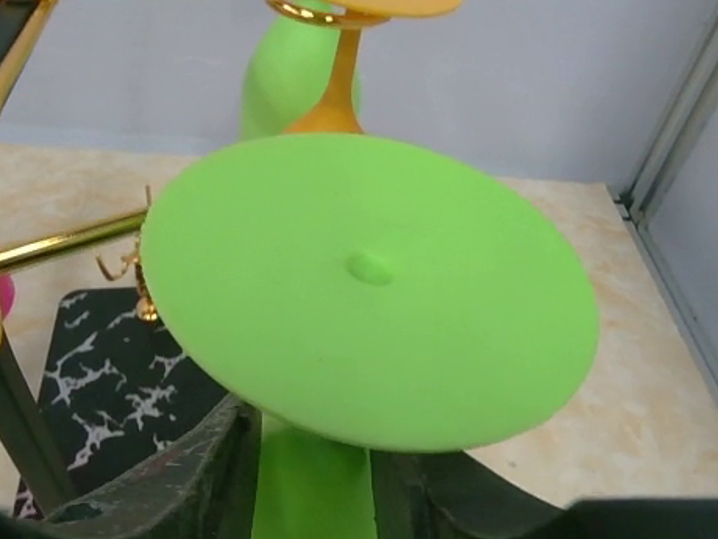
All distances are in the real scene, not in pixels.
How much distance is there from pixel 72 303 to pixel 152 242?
1.288 ft

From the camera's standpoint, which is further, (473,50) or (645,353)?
(473,50)

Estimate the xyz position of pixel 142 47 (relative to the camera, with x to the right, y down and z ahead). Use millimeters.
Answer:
(-209, -213, 593)

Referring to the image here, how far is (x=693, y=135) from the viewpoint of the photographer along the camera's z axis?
2.080ft

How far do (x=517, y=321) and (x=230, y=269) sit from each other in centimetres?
5.0

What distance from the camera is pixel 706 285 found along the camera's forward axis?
23.51 inches

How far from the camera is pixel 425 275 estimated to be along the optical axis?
11.1 centimetres

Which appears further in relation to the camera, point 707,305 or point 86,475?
point 707,305

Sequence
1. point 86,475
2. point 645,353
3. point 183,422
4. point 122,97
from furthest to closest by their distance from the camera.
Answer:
point 122,97
point 645,353
point 183,422
point 86,475

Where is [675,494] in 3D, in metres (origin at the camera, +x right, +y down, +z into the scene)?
(0.220, 0.157, 0.422)

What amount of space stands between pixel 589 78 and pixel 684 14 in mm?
94

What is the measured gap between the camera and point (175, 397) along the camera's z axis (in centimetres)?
39.5

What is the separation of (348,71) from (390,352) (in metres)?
0.18

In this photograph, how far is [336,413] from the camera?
8.6cm

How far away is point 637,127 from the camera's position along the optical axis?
666mm

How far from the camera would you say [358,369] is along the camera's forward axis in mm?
93

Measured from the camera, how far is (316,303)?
101 mm

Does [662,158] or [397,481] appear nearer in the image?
[397,481]

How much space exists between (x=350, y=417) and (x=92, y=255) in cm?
48.5

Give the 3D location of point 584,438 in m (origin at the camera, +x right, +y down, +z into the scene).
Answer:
(0.160, 0.120, 0.432)

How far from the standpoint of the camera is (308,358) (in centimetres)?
9.2

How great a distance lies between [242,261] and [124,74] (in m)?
0.58

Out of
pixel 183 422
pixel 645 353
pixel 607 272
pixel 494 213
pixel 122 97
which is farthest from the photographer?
pixel 122 97
